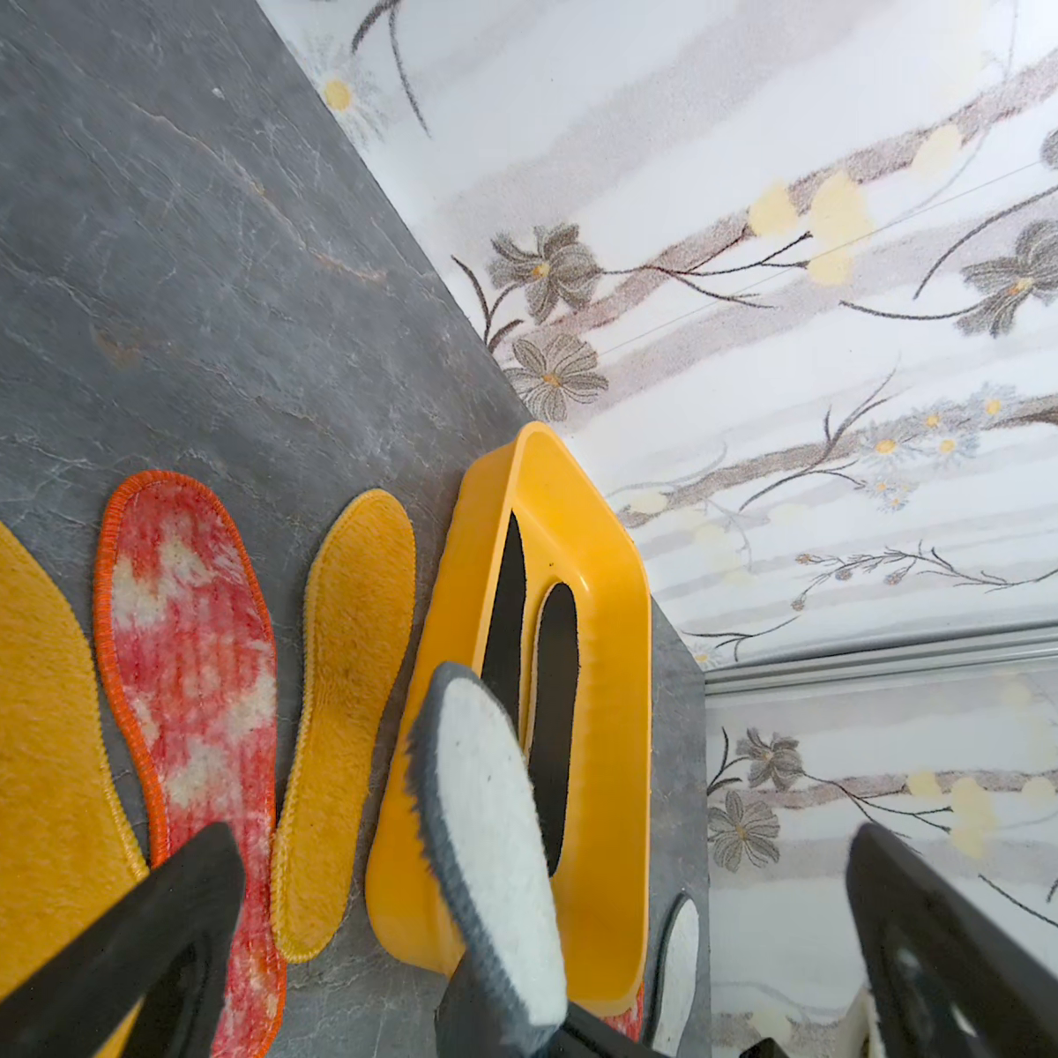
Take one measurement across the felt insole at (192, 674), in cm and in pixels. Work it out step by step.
True size ~ 22.6 cm
Edges: (137, 475), (284, 999)
Size in pixels = sqrt((284 - 137)**2 + (999 - 475)**2) = 544 px
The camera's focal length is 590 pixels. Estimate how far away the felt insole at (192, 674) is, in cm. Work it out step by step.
Depth = focal length * true size / size in pixels = 590 * 22.6 / 544 = 24.5 cm
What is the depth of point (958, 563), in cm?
75.1
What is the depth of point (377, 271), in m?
0.437
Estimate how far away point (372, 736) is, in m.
0.336
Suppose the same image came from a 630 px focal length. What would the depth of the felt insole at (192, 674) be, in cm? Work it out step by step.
Depth = focal length * true size / size in pixels = 630 * 22.6 / 544 = 26.2 cm
